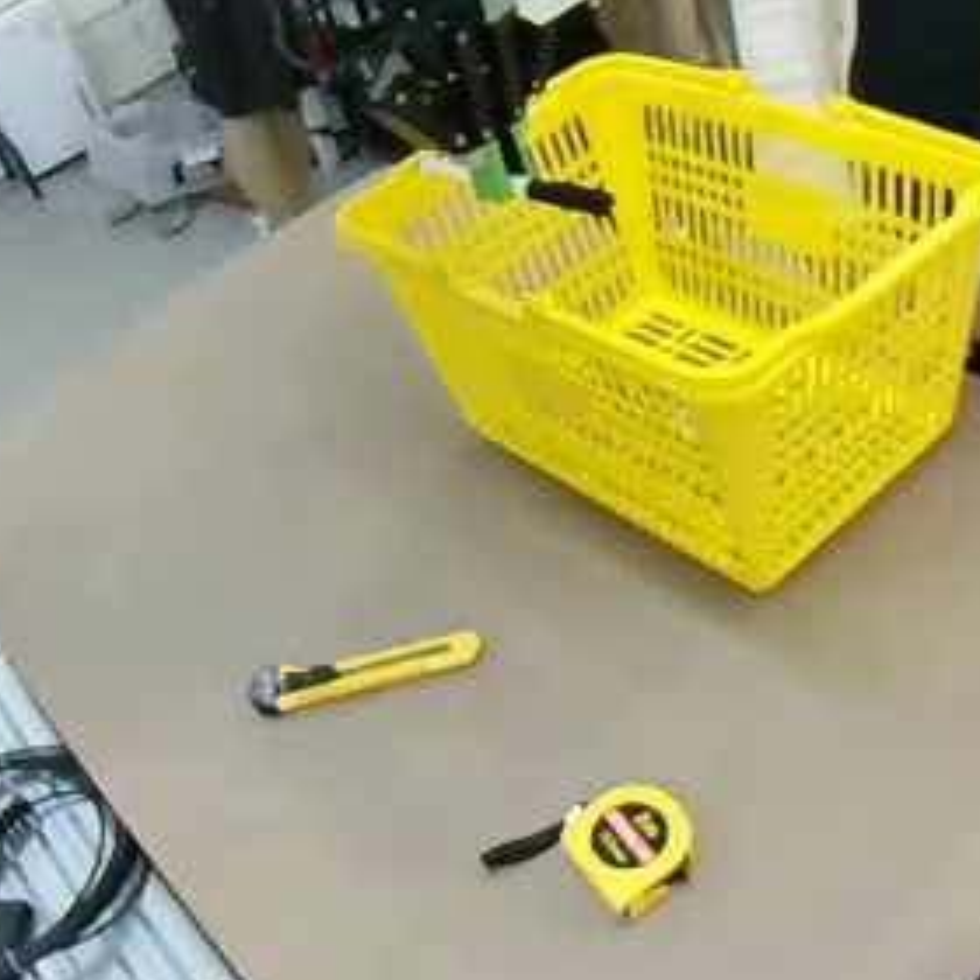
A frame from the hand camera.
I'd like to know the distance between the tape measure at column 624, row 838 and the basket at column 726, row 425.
roughly 20.6cm

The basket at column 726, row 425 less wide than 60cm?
yes

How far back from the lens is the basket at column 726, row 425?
roughly 59.2cm

